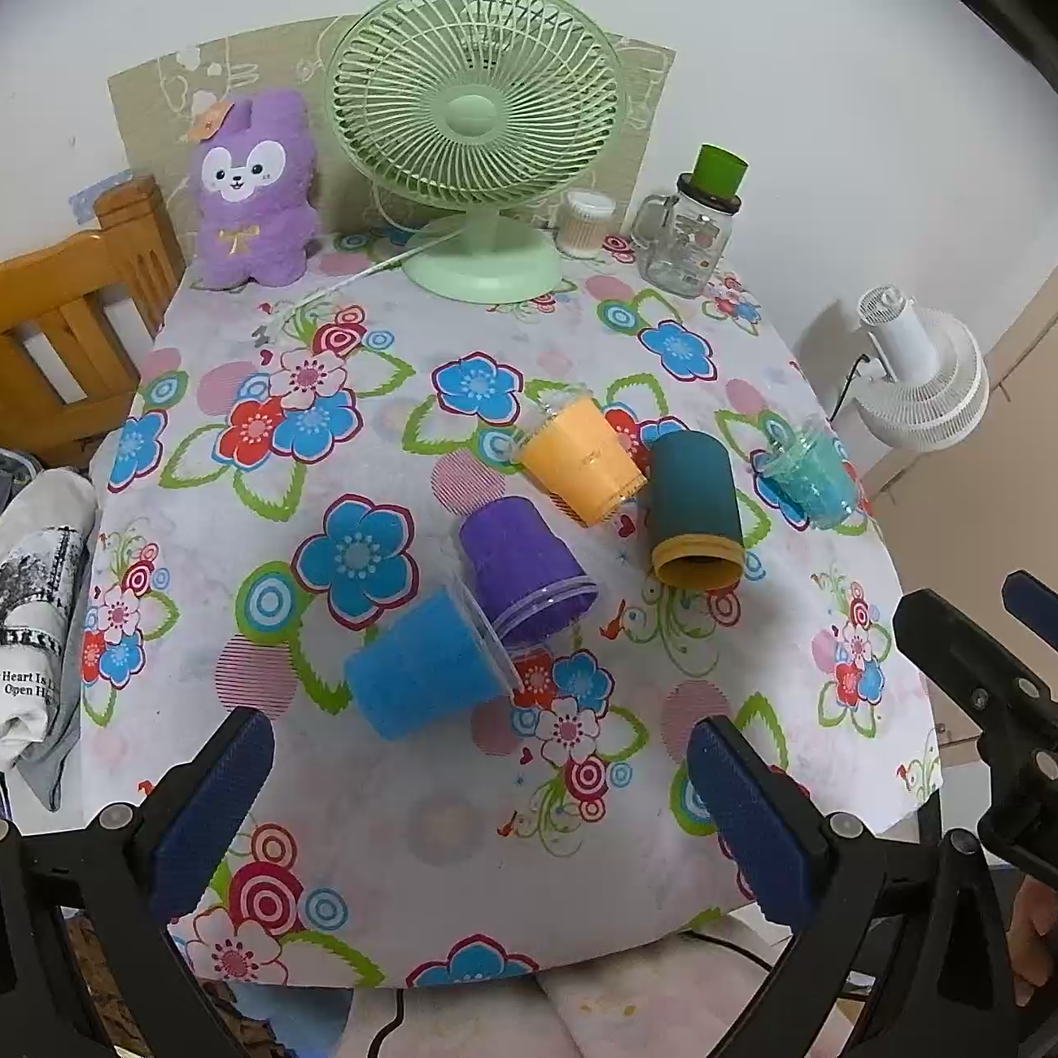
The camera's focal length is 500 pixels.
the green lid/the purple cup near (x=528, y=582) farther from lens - the green lid
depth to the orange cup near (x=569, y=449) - 31 cm
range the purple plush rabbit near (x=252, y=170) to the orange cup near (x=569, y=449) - 41 cm
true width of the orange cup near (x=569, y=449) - 6 cm
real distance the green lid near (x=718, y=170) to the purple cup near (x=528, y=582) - 47 cm
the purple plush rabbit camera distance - 33 cm
